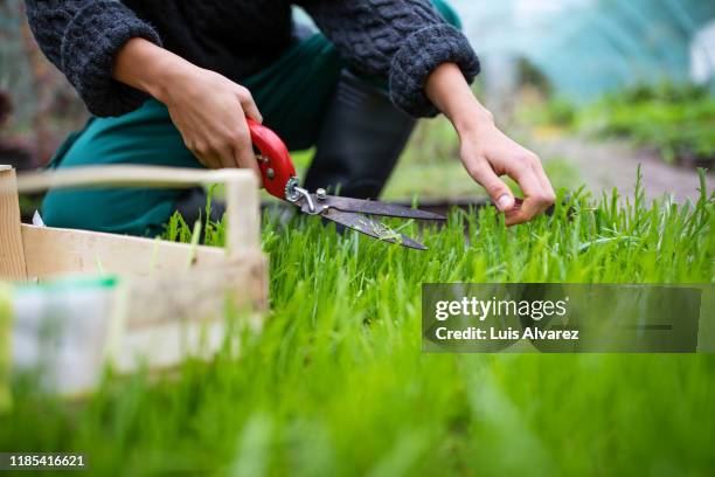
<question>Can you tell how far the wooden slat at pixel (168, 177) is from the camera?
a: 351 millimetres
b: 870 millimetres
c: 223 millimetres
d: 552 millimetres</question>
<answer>b</answer>
